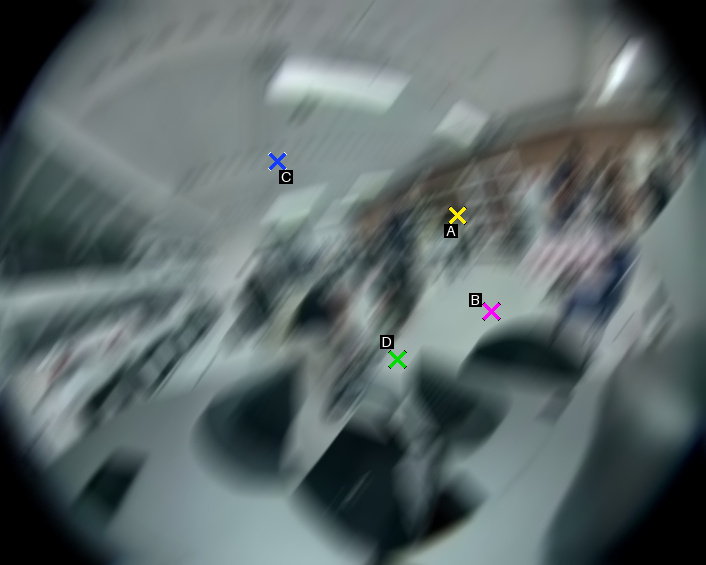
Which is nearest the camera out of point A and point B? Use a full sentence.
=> Looking at point A and point B, what sits nearer the lens is point B.
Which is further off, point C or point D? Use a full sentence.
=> In terms of distance to the camera, between point C and point D the larger belongs to point C.
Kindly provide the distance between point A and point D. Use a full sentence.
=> Point A and point D sit about 13.4 ft from each other.
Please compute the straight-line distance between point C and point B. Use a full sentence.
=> The direct distance between point C and point B works out to 12.3 ft.
